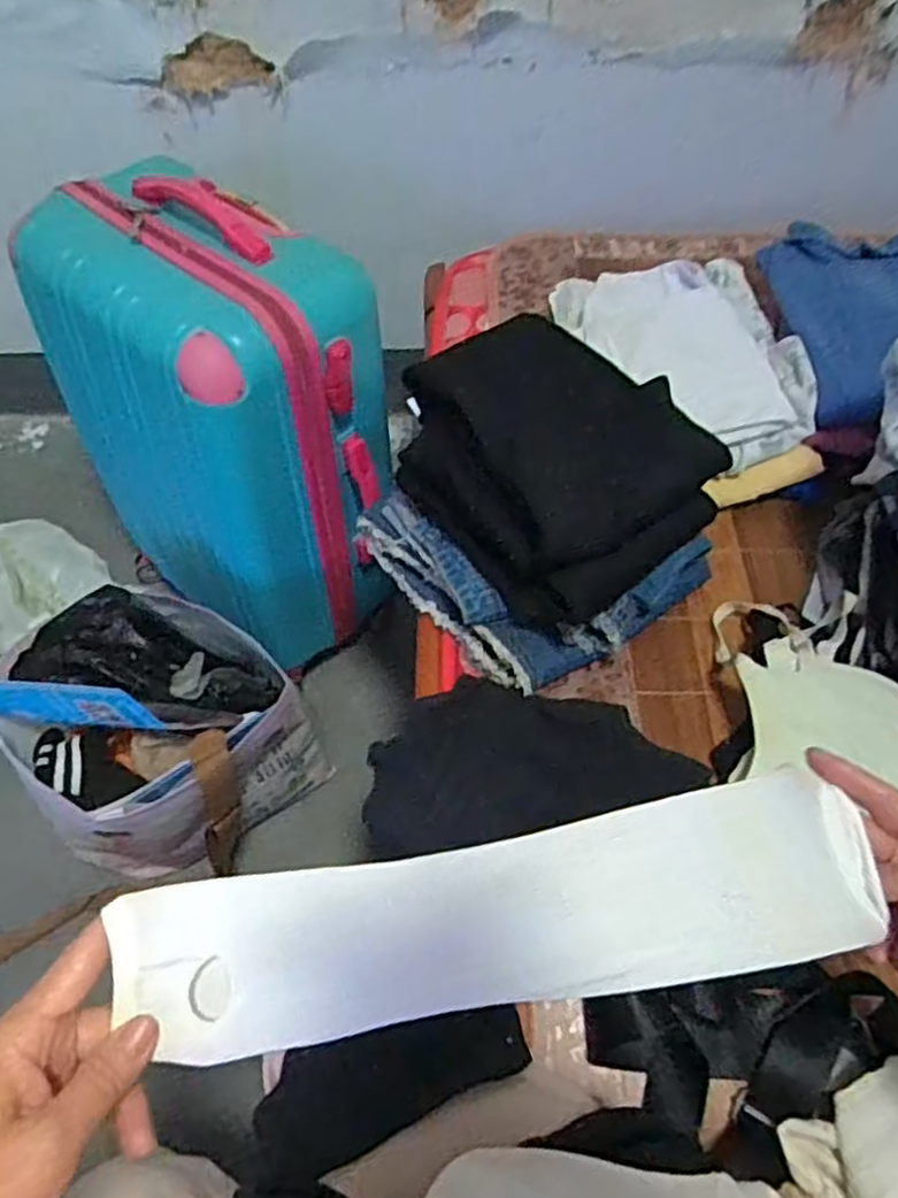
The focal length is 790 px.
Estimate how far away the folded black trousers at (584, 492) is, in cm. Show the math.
Opposite edges: (432, 354), (638, 584)
Actual size ≈ 26.7 cm
Apparent size = √((638 - 432)² + (584 - 354)²) = 309 px
Distance = focal length · actual size / apparent size = 790 · 26.7 / 309 = 68.3 cm
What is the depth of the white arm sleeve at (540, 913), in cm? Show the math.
Opposite edges: (111, 999), (870, 851)
Actual size ≈ 36.3 cm
Apparent size = √((870 - 111)² + (999 - 851)²) = 773 px
Distance = focal length · actual size / apparent size = 790 · 36.3 / 773 = 37.1 cm
